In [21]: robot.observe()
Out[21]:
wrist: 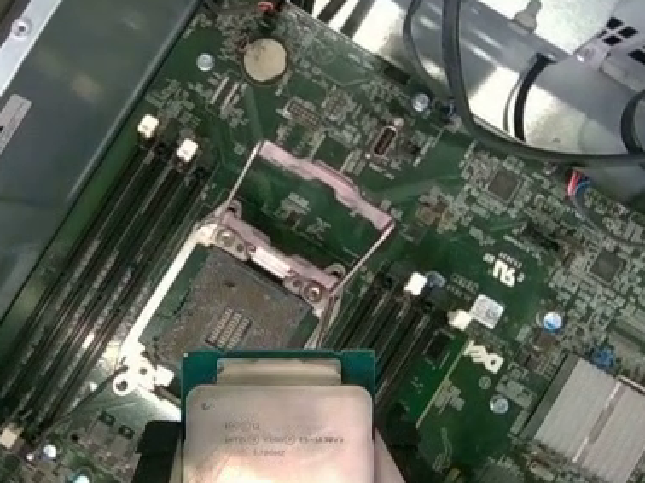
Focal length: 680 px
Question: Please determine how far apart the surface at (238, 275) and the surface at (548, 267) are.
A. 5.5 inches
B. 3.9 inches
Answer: A. 5.5 inches

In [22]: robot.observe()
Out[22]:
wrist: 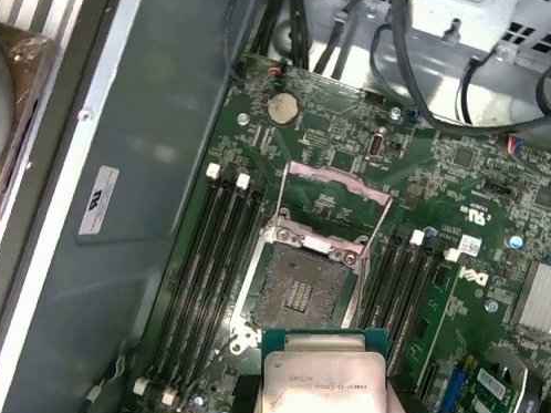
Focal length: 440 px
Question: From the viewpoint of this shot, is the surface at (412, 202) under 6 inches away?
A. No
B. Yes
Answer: A. No

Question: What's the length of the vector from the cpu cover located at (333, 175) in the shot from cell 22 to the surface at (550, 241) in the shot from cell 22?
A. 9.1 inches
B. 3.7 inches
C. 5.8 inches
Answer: C. 5.8 inches

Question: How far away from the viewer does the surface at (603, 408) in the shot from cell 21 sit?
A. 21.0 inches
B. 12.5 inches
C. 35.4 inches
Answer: B. 12.5 inches

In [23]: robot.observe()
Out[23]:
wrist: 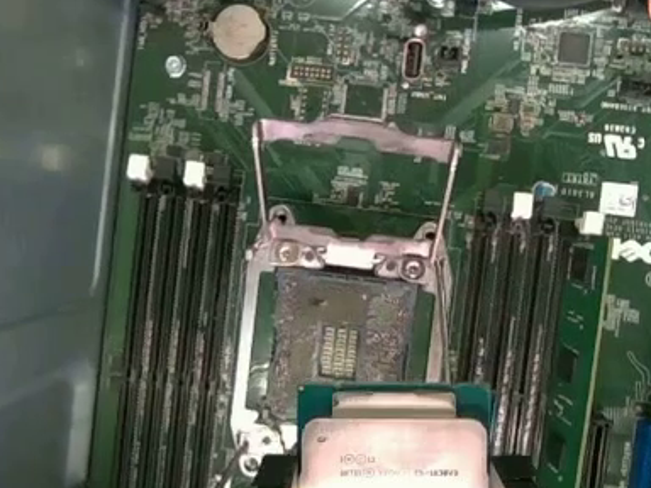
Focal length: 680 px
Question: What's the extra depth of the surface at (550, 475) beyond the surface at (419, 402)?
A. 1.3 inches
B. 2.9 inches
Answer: B. 2.9 inches

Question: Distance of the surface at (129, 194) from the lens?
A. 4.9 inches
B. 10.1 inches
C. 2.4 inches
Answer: B. 10.1 inches

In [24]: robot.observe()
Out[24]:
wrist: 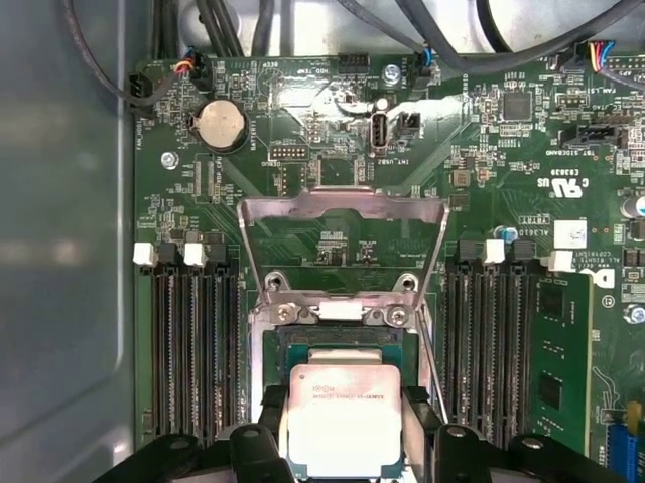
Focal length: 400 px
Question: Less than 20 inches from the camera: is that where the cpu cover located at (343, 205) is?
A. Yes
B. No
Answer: A. Yes

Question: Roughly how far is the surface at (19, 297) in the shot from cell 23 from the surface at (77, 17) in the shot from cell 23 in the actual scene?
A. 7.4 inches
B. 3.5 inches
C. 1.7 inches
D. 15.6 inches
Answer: B. 3.5 inches

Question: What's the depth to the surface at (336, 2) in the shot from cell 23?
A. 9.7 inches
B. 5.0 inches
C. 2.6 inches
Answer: A. 9.7 inches

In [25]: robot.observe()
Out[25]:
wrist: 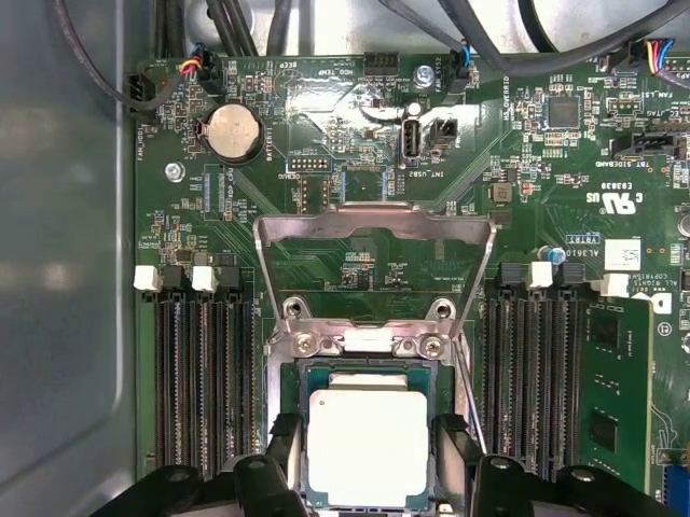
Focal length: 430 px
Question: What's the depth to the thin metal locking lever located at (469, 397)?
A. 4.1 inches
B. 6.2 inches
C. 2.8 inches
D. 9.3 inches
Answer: B. 6.2 inches

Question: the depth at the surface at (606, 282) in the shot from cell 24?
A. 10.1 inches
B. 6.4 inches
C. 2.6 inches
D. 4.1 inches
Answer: B. 6.4 inches

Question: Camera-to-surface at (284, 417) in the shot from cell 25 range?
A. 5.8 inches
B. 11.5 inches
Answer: A. 5.8 inches

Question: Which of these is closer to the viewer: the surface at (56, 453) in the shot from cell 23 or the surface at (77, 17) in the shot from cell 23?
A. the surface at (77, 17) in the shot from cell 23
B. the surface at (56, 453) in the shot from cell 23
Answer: A. the surface at (77, 17) in the shot from cell 23

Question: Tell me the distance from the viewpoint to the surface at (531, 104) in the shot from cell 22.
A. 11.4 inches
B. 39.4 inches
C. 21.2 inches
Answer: A. 11.4 inches

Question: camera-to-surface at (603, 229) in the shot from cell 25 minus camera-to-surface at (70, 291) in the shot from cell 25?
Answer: 1.0 inches

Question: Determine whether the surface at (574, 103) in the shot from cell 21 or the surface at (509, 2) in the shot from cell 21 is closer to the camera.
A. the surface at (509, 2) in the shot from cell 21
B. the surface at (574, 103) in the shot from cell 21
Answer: A. the surface at (509, 2) in the shot from cell 21

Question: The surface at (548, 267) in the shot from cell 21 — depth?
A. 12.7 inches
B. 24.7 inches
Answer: A. 12.7 inches

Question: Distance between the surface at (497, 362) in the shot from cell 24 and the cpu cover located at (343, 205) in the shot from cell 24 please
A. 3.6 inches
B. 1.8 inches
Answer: A. 3.6 inches

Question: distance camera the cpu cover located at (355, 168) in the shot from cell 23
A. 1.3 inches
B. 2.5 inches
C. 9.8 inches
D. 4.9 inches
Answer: C. 9.8 inches

